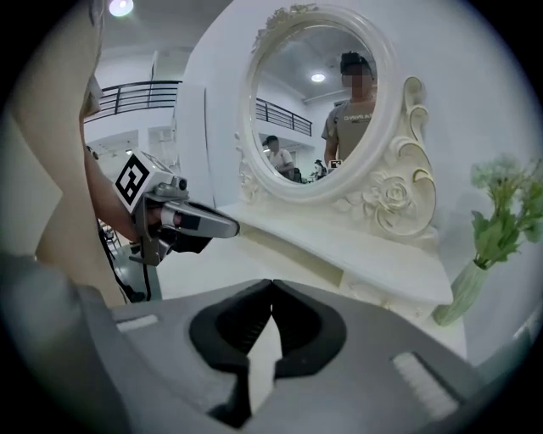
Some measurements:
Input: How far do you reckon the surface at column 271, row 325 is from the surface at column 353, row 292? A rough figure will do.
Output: A string stretched from the surface at column 271, row 325 to the surface at column 353, row 292 would measure 15 centimetres.
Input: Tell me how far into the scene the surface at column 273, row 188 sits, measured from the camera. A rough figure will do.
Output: The z-distance from the camera to the surface at column 273, row 188 is 42 centimetres.
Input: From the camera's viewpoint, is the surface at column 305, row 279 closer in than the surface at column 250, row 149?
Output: Yes
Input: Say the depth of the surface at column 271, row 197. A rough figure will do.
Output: The z-distance from the camera to the surface at column 271, row 197 is 45 centimetres.
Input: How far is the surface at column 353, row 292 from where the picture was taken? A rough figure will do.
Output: In this image, the depth of the surface at column 353, row 292 is roughly 18 centimetres.
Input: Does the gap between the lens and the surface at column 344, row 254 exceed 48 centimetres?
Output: No
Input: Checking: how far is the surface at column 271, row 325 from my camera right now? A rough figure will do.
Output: By my estimate, the surface at column 271, row 325 is 17 centimetres from the camera.
